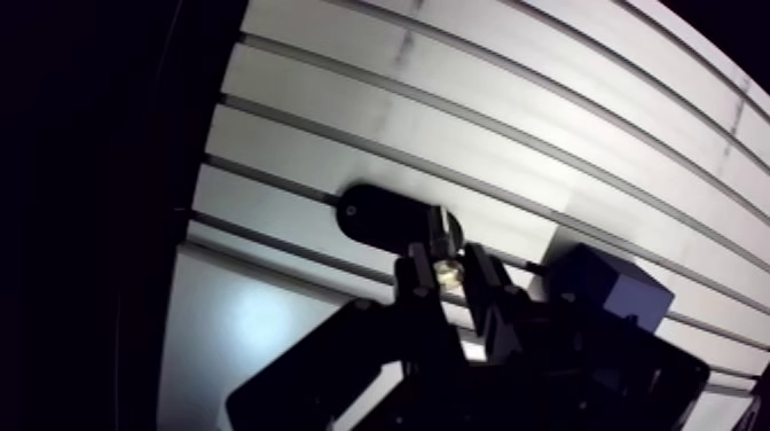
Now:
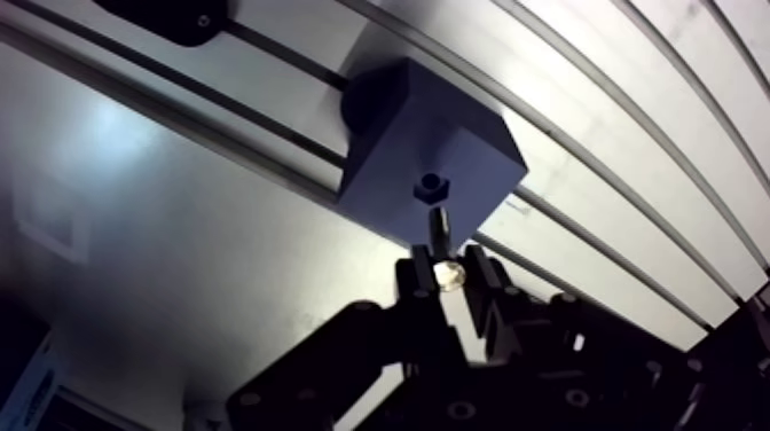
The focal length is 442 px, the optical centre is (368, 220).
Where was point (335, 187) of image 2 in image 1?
hidden
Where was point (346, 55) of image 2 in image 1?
[545, 251]
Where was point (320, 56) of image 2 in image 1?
[528, 255]
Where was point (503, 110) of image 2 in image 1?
[635, 259]
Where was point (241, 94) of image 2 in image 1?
hidden
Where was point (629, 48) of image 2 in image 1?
[697, 192]
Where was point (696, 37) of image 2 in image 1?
[730, 167]
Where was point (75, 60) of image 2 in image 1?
[307, 282]
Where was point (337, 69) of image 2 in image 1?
[539, 261]
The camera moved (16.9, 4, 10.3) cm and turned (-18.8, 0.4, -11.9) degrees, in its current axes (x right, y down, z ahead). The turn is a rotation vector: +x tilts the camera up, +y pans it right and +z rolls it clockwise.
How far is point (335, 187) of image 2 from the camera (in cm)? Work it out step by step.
Match in image 1: hidden, so can't triangulate
Depth by eye ≈ 31.4 cm
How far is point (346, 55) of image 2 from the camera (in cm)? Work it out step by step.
Match in image 1: (545, 251)
Lens distortion: too large to triangulate
Depth by eye ≈ 25.5 cm
